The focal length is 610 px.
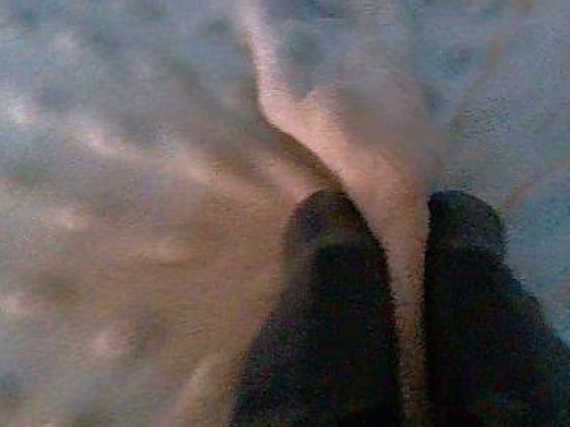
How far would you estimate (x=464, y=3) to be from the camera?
127mm

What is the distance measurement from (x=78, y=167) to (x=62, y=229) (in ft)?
0.04

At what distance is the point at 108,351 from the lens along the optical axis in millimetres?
93

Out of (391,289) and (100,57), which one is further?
(100,57)

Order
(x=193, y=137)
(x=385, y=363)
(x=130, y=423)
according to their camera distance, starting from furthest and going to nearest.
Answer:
1. (x=193, y=137)
2. (x=130, y=423)
3. (x=385, y=363)

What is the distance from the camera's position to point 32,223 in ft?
0.34

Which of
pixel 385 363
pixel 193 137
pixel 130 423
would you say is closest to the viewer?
pixel 385 363

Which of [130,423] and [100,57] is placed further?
[100,57]

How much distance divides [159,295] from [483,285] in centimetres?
5.2

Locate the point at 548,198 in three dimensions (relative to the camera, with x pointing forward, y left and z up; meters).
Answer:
(0.095, -0.043, 0.002)

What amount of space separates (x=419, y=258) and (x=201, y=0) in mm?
84

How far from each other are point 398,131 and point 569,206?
0.03 metres

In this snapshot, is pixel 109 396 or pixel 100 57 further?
pixel 100 57

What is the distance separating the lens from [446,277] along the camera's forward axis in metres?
0.07

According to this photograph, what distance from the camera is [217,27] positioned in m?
0.13

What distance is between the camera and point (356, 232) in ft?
0.24

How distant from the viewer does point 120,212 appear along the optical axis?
0.339 ft

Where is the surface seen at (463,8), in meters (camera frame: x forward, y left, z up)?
(0.127, -0.038, 0.044)

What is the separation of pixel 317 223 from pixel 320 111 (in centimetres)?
2.6

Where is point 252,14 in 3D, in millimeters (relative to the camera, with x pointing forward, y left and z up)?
(126, 7, 41)

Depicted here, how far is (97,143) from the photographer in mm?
109

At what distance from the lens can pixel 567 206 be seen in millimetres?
94
